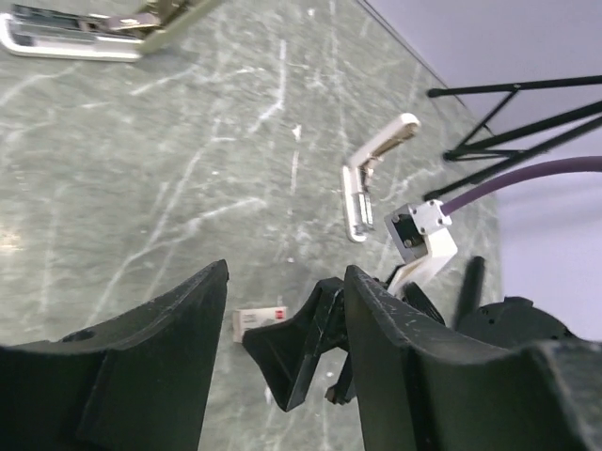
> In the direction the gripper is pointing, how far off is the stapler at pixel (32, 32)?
0.211 m
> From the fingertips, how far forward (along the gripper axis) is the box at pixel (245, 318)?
0.081 m
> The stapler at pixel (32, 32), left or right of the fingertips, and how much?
Left by 0.203 m
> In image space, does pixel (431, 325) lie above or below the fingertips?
Below
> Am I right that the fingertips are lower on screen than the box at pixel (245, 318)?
No
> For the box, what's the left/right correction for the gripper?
Left by 0.049 m
